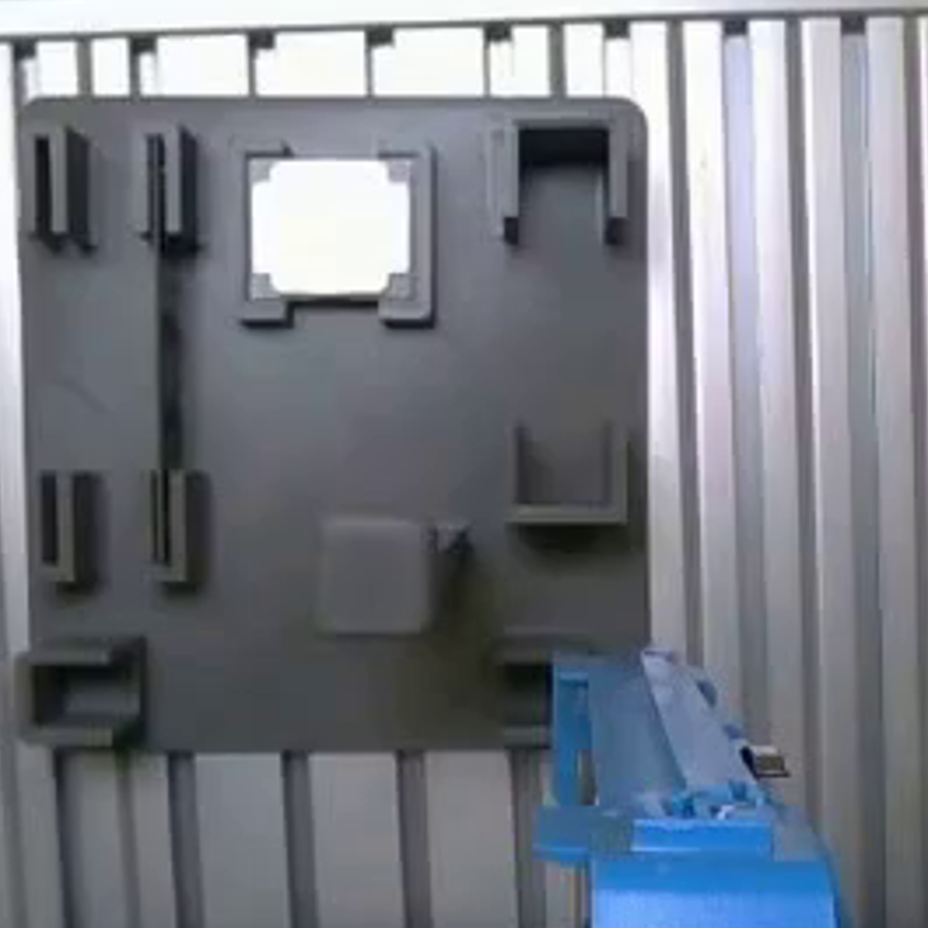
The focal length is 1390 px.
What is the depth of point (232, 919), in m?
0.474
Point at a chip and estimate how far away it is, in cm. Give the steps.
Location: (330, 229)
Edges: (250, 229), (407, 229)
Span in pixels = 407 - 250 = 157 px
Physical span ≈ 5.0 cm
Distance from the camera = focal length * physical span / span in pixels = 1390 * 5.0 / 157 = 44.3 cm
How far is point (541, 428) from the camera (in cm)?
46.0
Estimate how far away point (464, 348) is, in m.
0.459
